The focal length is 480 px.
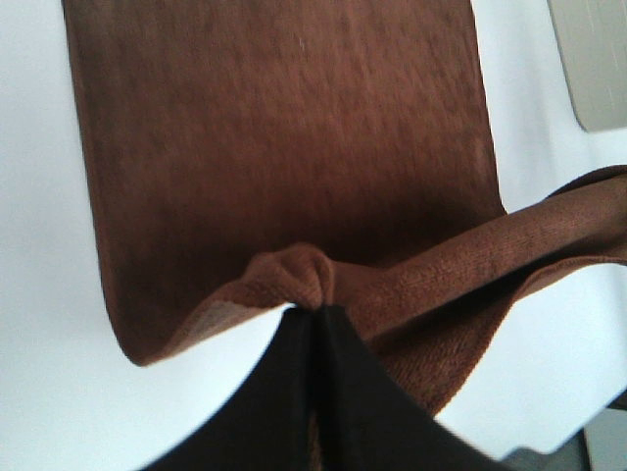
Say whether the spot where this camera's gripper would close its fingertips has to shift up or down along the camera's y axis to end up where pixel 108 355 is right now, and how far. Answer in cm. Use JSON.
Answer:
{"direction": "down", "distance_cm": 3.0}

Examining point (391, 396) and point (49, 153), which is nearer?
point (391, 396)

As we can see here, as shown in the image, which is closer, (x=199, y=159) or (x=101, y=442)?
(x=101, y=442)

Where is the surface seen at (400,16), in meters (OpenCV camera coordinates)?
(0.063, -0.140, 0.345)

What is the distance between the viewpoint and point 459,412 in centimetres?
36.2

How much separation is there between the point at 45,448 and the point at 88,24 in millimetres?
180

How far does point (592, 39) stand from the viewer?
0.51m

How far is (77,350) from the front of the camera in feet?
0.68

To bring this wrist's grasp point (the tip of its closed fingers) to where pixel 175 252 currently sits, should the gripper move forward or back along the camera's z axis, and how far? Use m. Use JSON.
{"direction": "forward", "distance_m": 0.109}

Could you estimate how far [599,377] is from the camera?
51.3 centimetres

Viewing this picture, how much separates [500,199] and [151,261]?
294 millimetres

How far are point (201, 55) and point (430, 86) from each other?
181 mm

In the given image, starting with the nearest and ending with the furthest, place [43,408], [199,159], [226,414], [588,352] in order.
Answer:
[226,414] → [43,408] → [199,159] → [588,352]

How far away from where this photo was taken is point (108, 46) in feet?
0.72

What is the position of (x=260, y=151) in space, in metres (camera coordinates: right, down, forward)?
(-0.028, -0.034, 0.264)

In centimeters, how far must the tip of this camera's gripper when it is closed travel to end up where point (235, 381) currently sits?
14.5

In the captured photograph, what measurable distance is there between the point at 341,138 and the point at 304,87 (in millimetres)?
38

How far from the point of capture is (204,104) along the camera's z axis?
247mm

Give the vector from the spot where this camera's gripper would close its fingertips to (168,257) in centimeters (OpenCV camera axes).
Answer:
(-6.7, -1.1, 10.7)

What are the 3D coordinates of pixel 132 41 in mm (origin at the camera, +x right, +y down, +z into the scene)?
(-84, -80, 228)

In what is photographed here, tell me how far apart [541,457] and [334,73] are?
1.239ft

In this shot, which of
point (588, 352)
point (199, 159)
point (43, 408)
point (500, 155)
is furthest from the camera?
point (588, 352)

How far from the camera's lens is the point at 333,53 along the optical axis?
0.995 feet

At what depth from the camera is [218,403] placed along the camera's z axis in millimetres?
243

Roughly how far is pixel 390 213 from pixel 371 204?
1.6cm

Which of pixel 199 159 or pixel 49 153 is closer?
pixel 49 153

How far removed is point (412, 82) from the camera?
34.6 cm
